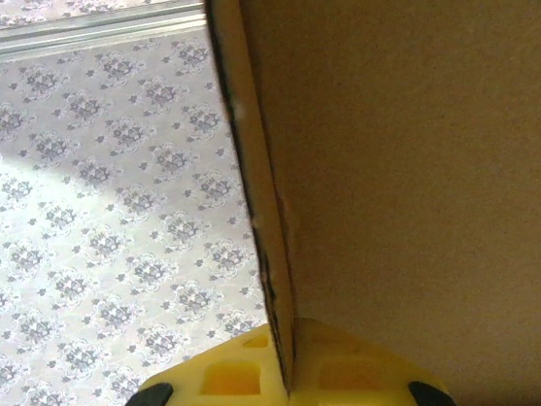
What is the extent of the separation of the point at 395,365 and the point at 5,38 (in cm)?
78.4

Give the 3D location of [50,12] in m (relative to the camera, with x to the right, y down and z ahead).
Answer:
(-0.345, -0.301, 0.601)

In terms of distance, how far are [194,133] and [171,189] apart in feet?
0.335

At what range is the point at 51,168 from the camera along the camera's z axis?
0.644 m

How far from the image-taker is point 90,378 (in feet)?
2.036

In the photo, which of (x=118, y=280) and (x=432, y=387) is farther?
(x=118, y=280)

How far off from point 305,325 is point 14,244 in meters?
0.699

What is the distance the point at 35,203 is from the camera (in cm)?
64.1

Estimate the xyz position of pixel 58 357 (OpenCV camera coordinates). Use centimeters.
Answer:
(-34.1, 25.0, 62.4)

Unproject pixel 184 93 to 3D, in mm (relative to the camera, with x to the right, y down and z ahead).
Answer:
(-146, -186, 647)

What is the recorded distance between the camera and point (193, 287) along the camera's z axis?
626 mm

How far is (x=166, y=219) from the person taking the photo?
63.4cm

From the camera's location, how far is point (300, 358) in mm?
72

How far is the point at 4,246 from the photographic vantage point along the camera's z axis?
63.7cm

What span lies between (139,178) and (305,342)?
60.8cm

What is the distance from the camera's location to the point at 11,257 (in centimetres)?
63.5

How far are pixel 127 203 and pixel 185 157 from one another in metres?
0.121

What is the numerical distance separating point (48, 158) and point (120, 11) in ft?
0.895

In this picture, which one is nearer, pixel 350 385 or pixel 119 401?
pixel 350 385

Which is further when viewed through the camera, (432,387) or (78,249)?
(78,249)

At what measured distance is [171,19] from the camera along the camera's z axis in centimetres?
63.6
